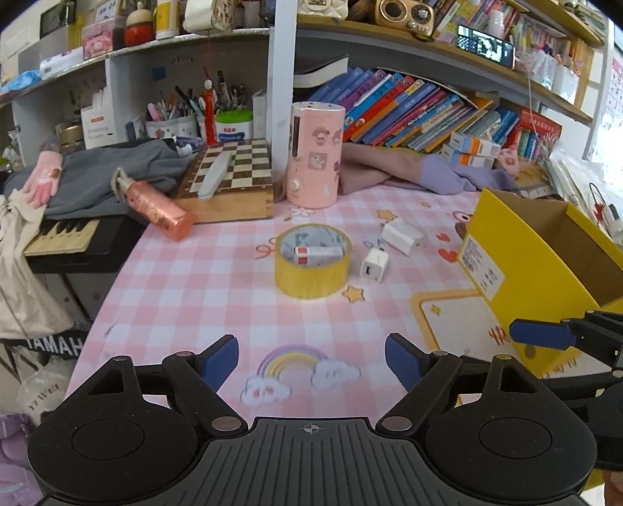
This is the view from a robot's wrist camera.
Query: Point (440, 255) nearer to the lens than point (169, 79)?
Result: Yes
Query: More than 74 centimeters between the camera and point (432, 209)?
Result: No
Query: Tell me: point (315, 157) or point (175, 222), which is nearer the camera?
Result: Point (175, 222)
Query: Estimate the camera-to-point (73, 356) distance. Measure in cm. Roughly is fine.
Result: 64 centimeters
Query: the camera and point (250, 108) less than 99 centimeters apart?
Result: Yes
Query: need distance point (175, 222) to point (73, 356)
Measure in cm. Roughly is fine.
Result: 72 centimeters
